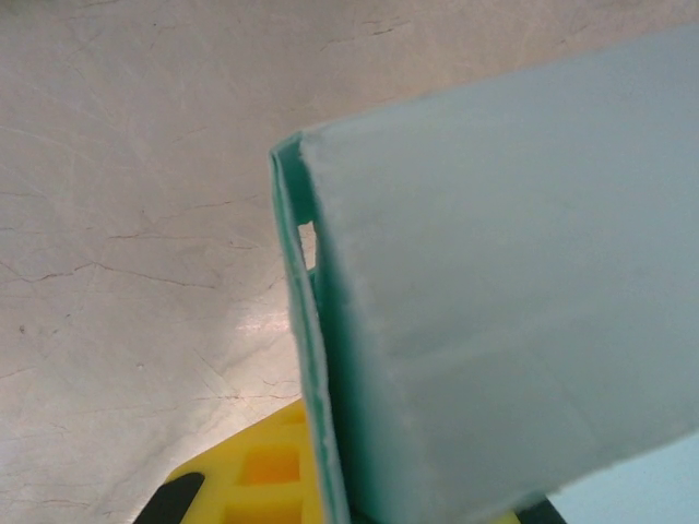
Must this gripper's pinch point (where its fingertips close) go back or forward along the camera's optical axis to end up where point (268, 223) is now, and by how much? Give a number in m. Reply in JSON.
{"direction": "forward", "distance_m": 0.115}

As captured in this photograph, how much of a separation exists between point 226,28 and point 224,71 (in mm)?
17

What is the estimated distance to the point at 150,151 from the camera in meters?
0.193

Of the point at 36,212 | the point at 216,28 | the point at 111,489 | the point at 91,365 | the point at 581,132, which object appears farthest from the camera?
the point at 111,489

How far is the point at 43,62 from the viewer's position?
178 mm

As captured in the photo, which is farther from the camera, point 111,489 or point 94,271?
point 111,489

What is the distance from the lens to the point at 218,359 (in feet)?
0.763

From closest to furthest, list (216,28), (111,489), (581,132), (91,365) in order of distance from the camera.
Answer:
(581,132) < (216,28) < (91,365) < (111,489)

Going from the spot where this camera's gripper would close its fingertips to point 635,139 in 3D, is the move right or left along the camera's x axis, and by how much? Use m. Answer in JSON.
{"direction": "right", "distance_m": 0.093}

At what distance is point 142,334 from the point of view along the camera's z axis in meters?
0.224

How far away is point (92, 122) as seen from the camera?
0.615 ft

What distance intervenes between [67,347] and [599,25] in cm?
30.1

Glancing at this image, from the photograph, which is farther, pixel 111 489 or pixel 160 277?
pixel 111 489

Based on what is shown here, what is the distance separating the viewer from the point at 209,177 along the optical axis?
199mm

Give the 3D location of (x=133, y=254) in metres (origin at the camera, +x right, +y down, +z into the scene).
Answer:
(-0.103, -0.004, 0.209)

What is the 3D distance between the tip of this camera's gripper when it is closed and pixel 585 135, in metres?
0.118

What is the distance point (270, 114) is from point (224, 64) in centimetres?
2.7

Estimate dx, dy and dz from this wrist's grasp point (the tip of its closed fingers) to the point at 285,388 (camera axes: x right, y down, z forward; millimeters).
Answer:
(-33, 35, 149)

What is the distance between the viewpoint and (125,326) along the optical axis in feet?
0.729

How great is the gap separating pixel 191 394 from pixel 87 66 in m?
0.170

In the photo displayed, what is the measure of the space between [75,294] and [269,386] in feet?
0.364

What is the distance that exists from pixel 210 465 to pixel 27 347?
0.708 ft

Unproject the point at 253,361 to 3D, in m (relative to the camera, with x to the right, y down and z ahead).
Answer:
(-0.049, 0.054, 0.234)

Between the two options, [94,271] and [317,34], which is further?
[94,271]

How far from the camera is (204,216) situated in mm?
205

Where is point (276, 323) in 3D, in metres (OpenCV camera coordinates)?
(-0.035, 0.032, 0.227)

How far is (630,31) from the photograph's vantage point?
0.188 meters
